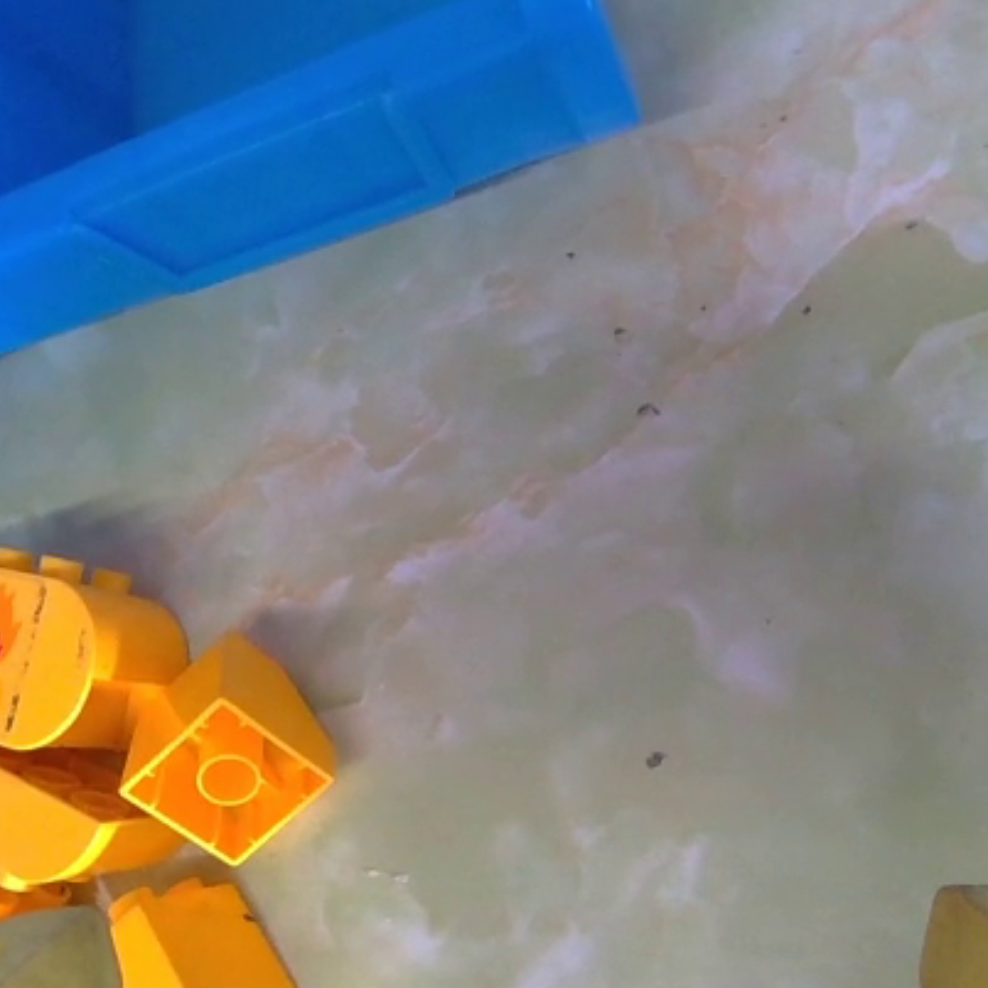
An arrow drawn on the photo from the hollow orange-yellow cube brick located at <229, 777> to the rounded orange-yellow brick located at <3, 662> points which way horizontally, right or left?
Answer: left
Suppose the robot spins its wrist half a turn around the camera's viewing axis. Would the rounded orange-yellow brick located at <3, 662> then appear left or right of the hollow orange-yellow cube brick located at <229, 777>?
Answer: right
